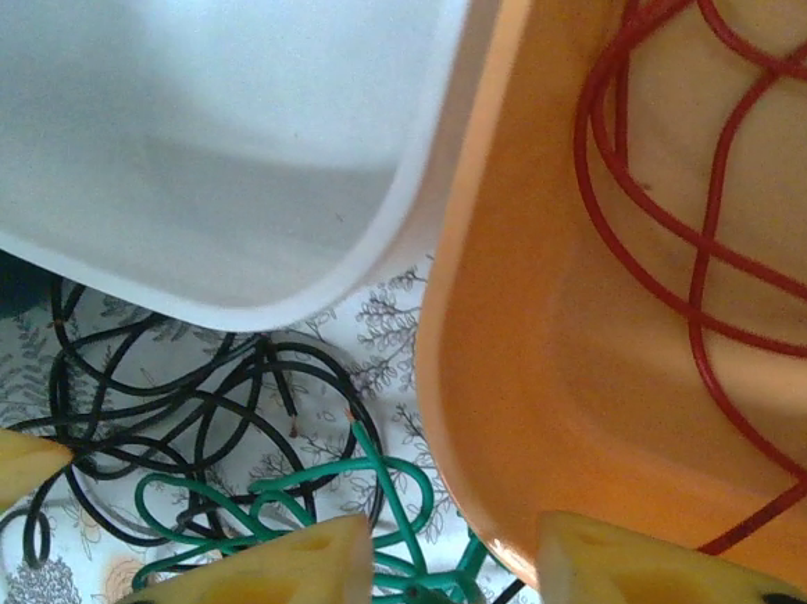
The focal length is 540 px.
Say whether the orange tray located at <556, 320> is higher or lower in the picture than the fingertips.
higher
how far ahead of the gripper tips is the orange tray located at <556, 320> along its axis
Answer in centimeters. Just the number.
7.7
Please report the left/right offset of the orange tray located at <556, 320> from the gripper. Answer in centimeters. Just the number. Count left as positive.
-3.1
